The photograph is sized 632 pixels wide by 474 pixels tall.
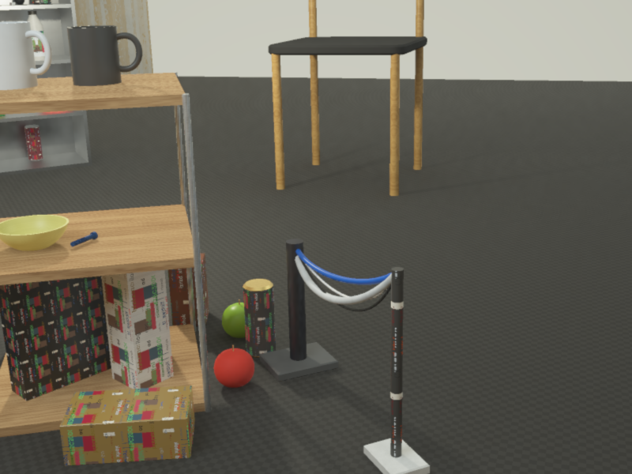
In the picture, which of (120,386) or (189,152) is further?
(120,386)

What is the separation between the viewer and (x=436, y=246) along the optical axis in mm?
2022

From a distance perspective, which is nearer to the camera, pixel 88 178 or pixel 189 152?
pixel 189 152

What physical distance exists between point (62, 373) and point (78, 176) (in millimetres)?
1687

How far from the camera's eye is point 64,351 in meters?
1.304

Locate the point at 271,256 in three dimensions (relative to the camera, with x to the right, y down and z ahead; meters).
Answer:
(-0.110, 0.048, 1.976)

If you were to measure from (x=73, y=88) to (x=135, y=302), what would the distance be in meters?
0.338

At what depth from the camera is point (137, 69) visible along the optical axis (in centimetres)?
595.4

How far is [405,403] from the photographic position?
1269 mm

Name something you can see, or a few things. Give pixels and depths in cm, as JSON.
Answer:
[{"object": "mug", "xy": [99, 54], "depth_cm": 122.4}, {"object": "bowl", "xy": [32, 227], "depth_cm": 129.3}]

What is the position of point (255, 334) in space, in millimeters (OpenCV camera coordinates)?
(-107, 172, 1418)

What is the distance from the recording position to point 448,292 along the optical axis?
5.632 feet

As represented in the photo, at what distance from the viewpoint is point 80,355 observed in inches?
52.21

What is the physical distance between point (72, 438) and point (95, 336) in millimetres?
257

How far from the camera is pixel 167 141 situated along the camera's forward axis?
3493 mm

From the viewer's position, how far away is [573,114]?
3.928 m

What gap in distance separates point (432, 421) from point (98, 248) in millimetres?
575

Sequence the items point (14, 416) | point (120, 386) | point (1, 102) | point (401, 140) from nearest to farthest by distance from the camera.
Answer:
point (1, 102) < point (14, 416) < point (120, 386) < point (401, 140)
